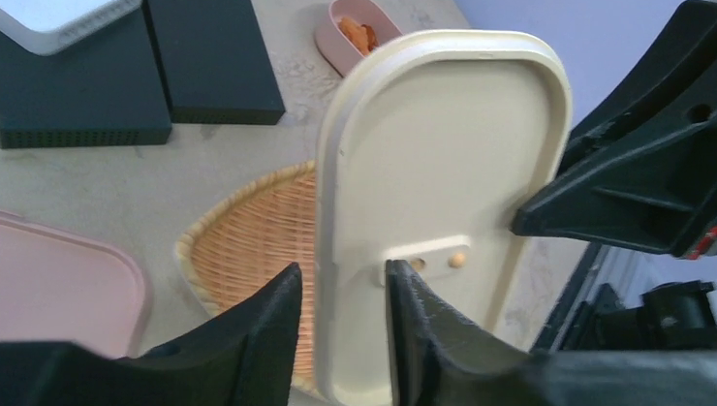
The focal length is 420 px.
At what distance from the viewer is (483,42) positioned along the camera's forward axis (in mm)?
127

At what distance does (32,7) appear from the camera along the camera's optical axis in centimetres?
26.8

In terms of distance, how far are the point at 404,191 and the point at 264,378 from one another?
0.274 ft

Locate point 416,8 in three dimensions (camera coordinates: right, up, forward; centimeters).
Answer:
(9.2, 30.9, 65.1)

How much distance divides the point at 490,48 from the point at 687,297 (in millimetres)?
494

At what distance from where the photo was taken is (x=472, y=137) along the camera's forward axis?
15.0cm

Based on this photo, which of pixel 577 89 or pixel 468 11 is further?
pixel 468 11

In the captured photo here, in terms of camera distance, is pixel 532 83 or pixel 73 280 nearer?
pixel 532 83

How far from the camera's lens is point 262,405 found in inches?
3.36

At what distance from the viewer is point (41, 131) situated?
0.265 metres

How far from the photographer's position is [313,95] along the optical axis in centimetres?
44.6

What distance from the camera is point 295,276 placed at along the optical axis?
12.8cm

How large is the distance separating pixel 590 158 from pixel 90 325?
28.7cm

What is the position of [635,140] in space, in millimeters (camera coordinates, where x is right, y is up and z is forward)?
(112, 25, 164)

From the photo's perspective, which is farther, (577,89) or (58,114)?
(577,89)

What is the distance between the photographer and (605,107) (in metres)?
0.182

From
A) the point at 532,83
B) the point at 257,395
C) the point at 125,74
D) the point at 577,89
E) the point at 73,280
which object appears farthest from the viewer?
the point at 577,89

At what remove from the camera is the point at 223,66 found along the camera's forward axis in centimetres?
36.2

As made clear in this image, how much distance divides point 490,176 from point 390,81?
0.206 ft

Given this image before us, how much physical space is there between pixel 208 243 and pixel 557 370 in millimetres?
263

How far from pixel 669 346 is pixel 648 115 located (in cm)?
41.9

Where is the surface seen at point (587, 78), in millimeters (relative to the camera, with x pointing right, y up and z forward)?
(400, 216, 707)

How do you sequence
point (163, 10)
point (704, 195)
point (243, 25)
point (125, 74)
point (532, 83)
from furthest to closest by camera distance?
1. point (243, 25)
2. point (163, 10)
3. point (125, 74)
4. point (704, 195)
5. point (532, 83)
